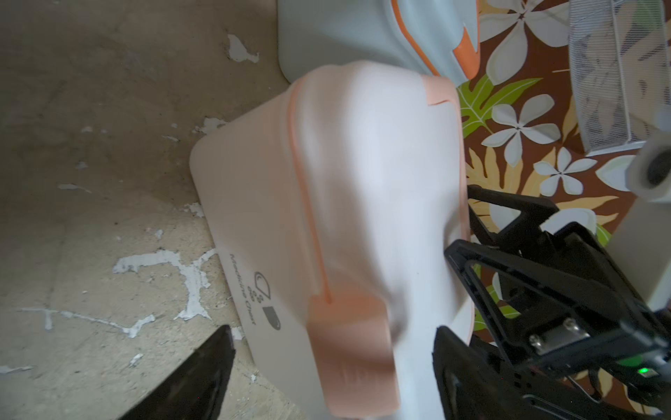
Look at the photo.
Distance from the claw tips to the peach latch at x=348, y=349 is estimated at 7 mm.
